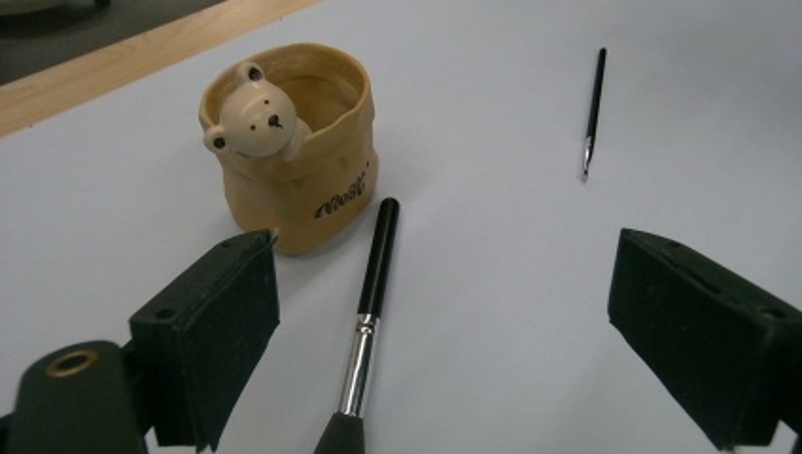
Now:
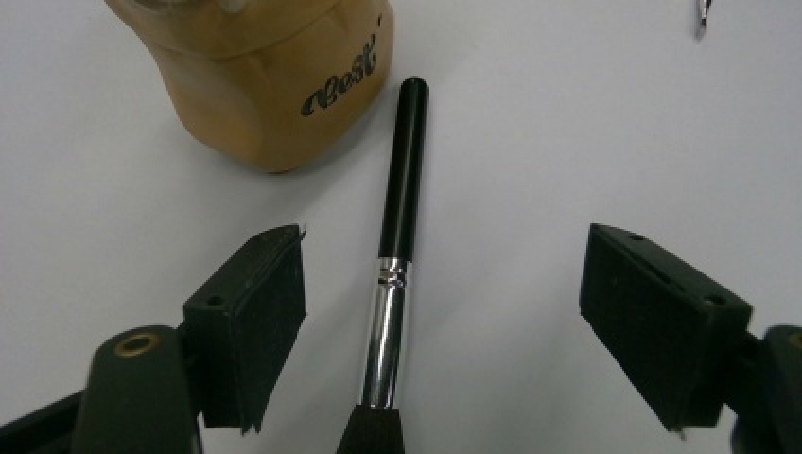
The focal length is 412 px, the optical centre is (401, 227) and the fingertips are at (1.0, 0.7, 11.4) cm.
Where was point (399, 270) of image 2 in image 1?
[371, 322]
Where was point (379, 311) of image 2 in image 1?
[354, 350]
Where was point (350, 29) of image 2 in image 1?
[349, 169]
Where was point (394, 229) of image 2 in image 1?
[369, 295]
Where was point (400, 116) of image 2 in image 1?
[378, 222]
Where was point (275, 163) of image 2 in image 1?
[291, 248]
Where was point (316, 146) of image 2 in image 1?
[321, 238]
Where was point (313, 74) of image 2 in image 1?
[324, 194]
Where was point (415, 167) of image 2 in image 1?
[386, 254]
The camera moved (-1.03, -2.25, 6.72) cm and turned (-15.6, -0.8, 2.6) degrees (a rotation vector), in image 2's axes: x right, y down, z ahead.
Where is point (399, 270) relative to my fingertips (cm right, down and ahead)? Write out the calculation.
Match in image 1: (371, 322)
Lens distortion: small
With the camera's turn undone = (371, 322) rotated by (15.6, 0.8, -2.6) degrees = (379, 209)
Shift in y = 209 - 270 = -61 px
Pixels from centre = 209 - 227 = -18 px
Depth = (focal length * move down - pixels from centre * move ahead) / shift = (412 * (-2.25) - (-18) * 6.72) / (-61) = (-927 - (-120.96)) / (-61) = -806.04 / (-61) = 13.2 cm
Right of the camera = (x - centre x) * depth / focal length = (399 - 401) * 13.2 / 412 = -0.1 cm
Down from the camera = (y - centre y) * depth / focal length = (270 - 227) * 13.2 / 412 = 1.4 cm
Offset = (right, down, depth) - fingertips = (-0.1, 1.4, 13.2) - (1.0, 0.7, 11.4) = (-1.1, 0.7, 1.8) cm
Would the fingertips close on that exact spot? no
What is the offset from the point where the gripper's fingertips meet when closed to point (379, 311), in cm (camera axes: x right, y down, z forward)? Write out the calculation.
Match in image 1: (354, 350)
Lens distortion: small
With the camera's turn undone = (354, 350) rotated by (15.6, 0.8, -2.6) degrees = (365, 236)
Shift in y = 236 - 311 = -75 px
Pixels from centre = 236 - 227 = 9 px
Depth = (focal length * move down - pixels from centre * move ahead) / shift = (412 * (-2.25) - 9 * 6.72) / (-75) = (-927 - 60.48) / (-75) = -987.48 / (-75) = 13.2 cm
Right of the camera = (x - centre x) * depth / focal length = (379 - 401) * 13.2 / 412 = -0.7 cm
Down from the camera = (y - centre y) * depth / focal length = (311 - 227) * 13.2 / 412 = 2.7 cm
Offset = (right, down, depth) - fingertips = (-0.7, 2.7, 13.2) - (1.0, 0.7, 11.4) = (-1.7, 2.0, 1.8) cm
Would the fingertips close on that exact spot? no
